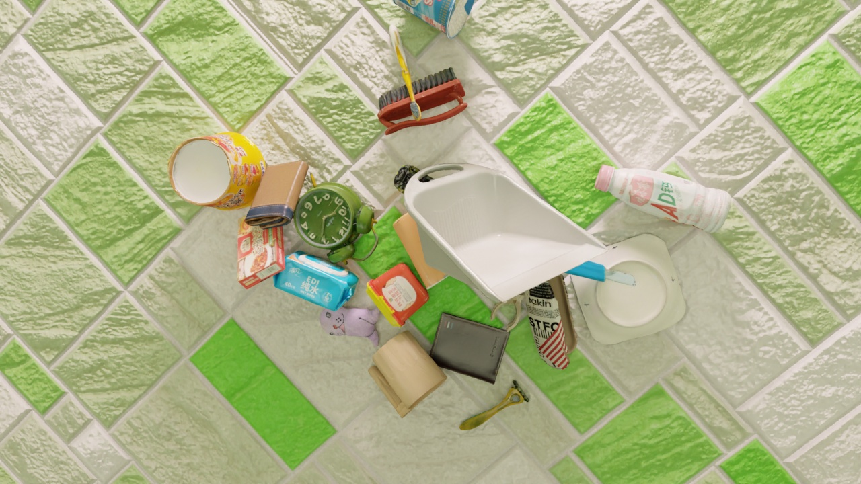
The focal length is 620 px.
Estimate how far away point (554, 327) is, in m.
0.965
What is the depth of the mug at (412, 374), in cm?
103.9
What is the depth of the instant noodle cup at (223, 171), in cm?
102.2
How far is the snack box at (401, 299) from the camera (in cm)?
102.7
